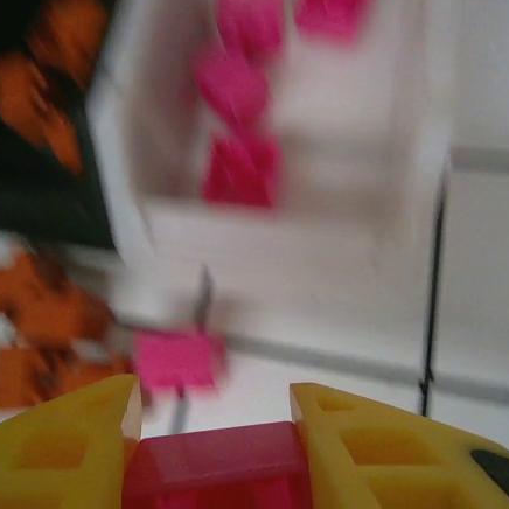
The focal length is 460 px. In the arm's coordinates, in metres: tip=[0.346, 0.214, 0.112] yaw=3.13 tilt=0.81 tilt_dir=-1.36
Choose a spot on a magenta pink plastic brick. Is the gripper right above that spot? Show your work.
Magenta pink plastic brick: pixel (215, 471)
Where the gripper would land: (217, 403)
Error right in the picture ≈ 0.005 m
Error up in the picture ≈ -0.008 m
Picture right, in the arm's axes = (cos(yaw), sin(yaw)) = (cos(3.13), sin(3.13)) = (-1.000, 0.012)
Picture up, in the arm's axes = (-sin(yaw), cos(yaw)) = (-0.012, -1.000)
Move = error right · picture right + error up · picture up = 0.005 · (-1.000, 0.012) + (-0.008) · (-0.012, -1.000) = (-0.005, 0.008) m
New position = tip + move = (0.346, 0.214) + (-0.005, 0.008) = (0.341, 0.222) m
Distance to move = √((-0.005)² + 0.008²) = 0.009 m
Lined up (within 0.02 m)? 0.009 < 0.02, so yes
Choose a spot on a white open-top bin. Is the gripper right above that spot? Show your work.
White open-top bin: pixel (301, 252)
Where the gripper would land: (217, 403)
Error right in the picture ≈ 0.016 m
Error up in the picture ≈ 0.051 m
Picture right, in the arm's axes = (cos(yaw), sin(yaw)) = (cos(3.13), sin(3.13)) = (-1.000, 0.012)
Picture up, in the arm's axes = (-sin(yaw), cos(yaw)) = (-0.012, -1.000)
Move = error right · picture right + error up · picture up = 0.016 · (-1.000, 0.012) + 0.051 · (-0.012, -1.000) = (-0.017, -0.051) m
New position = tip + move = (0.346, 0.214) + (-0.017, -0.051) = (0.329, 0.163) m
Distance to move = √((-0.017)² + (-0.051)²) = 0.054 m
Lined up (within 0.02 m)? 0.054 ≥ 0.02, so no
